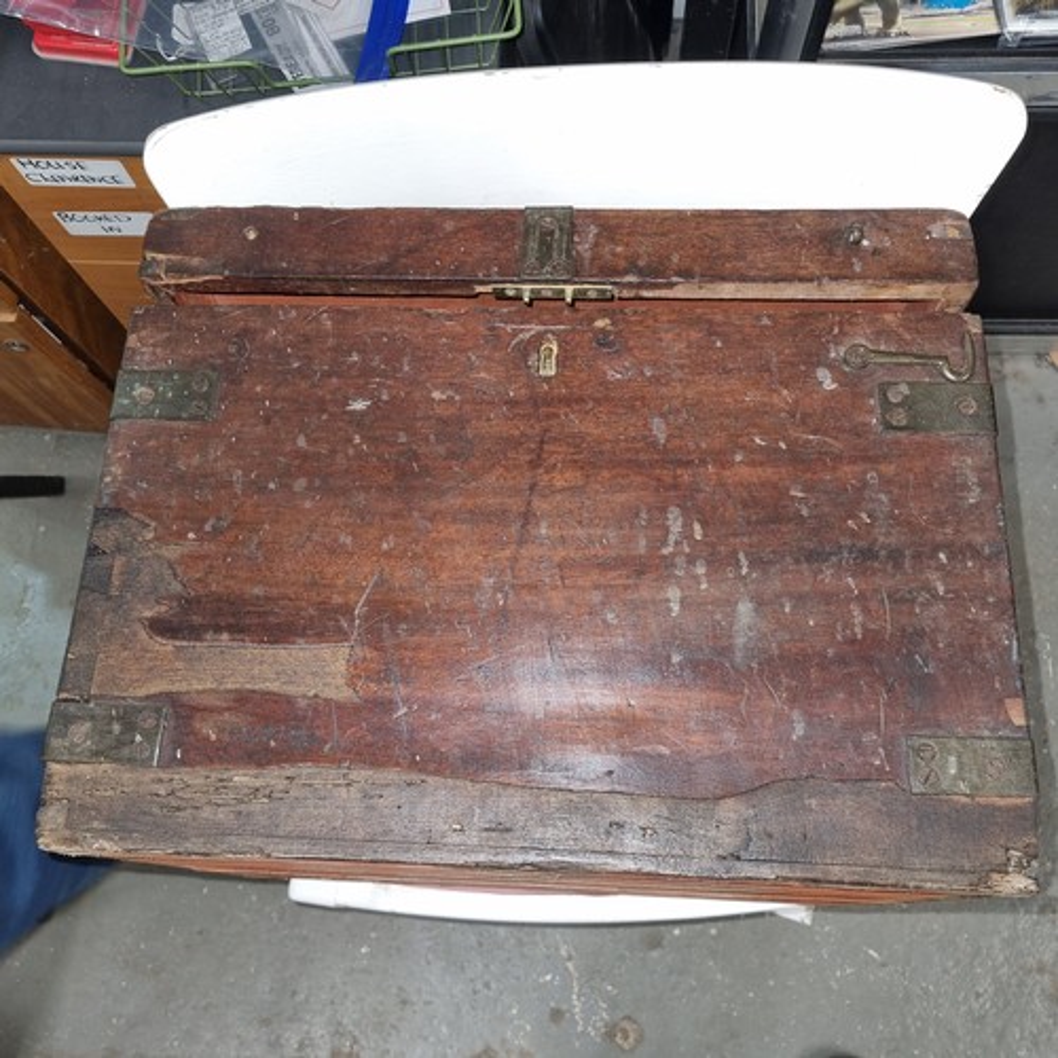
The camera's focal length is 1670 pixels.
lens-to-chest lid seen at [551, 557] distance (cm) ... 81.9
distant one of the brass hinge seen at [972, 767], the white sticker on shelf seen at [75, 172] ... white sticker on shelf
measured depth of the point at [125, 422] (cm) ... 86.1
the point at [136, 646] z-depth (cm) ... 82.3
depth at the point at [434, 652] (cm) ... 80.9
